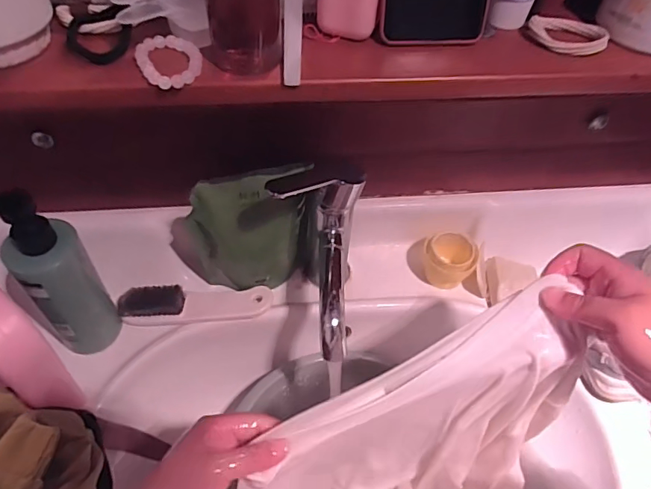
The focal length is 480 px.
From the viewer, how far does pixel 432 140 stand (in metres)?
0.502

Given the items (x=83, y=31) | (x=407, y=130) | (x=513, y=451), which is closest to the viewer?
(x=83, y=31)

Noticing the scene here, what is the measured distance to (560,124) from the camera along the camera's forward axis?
0.491m

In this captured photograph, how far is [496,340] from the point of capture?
0.338 metres

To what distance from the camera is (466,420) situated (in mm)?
383

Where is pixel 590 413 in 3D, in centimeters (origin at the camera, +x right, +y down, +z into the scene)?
(27.9, 17.8, 51.1)

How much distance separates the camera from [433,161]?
0.522m

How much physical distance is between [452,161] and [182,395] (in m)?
0.398

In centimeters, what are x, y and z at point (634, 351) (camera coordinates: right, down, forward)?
(18.6, 6.5, 29.2)

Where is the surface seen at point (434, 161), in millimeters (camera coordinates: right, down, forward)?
(117, -90, 522)

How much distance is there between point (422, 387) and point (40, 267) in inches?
13.16

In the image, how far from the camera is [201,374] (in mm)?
557

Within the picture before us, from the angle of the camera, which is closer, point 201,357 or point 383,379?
point 383,379

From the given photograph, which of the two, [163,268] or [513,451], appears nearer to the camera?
[513,451]

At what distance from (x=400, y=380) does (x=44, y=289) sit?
31.7cm

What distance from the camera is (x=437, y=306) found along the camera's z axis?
554mm

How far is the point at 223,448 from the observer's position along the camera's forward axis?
350 millimetres

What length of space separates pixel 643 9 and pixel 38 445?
20.43 inches

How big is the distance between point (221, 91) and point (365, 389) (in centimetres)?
23.0

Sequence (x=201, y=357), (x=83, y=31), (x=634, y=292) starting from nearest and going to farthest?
1. (x=634, y=292)
2. (x=83, y=31)
3. (x=201, y=357)

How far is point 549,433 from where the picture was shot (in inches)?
21.36

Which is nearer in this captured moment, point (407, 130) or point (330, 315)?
point (330, 315)

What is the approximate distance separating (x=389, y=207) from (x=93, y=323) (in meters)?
0.337
